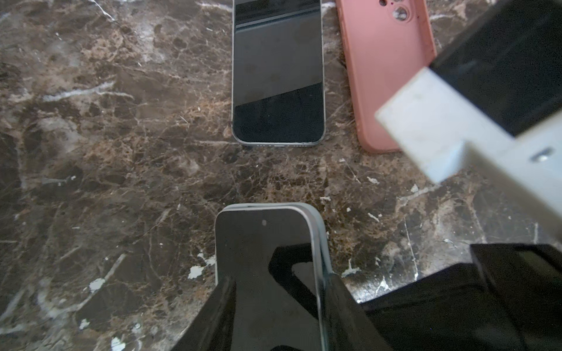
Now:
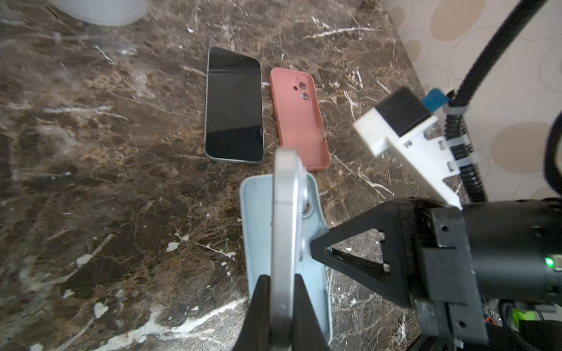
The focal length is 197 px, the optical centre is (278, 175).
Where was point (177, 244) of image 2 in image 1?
[202, 269]
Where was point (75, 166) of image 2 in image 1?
[80, 167]
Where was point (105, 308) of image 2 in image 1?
[122, 345]
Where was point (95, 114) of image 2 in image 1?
[97, 96]
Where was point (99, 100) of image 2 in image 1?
[99, 75]
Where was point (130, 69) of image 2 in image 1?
[133, 24]
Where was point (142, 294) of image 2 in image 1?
[162, 333]
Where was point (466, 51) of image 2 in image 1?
out of view
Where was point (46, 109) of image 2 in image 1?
[46, 97]
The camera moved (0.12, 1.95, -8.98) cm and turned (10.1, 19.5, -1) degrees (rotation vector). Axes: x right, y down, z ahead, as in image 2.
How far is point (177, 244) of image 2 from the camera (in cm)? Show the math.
Match in image 1: (202, 269)
Lens distortion: small, but non-square pixels can throw off triangulation
Depth ≈ 18.9 cm
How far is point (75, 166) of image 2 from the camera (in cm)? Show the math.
Match in image 1: (80, 167)
Lens distortion: small
Without the rotation = (80, 167) rotated by (-10.1, -19.5, 1) degrees = (-141, 202)
Shift in x = -141 - 75 = -216 px
Pixels from centre = -141 - 278 = -419 px
Depth = (focal length · move right - pixels from centre · move ahead) / shift = (197 · 0.12 - (-419) · (-8.98)) / (-216) = (23.64 - 3762.62) / (-216) = -3738.98 / (-216) = 17.3 cm
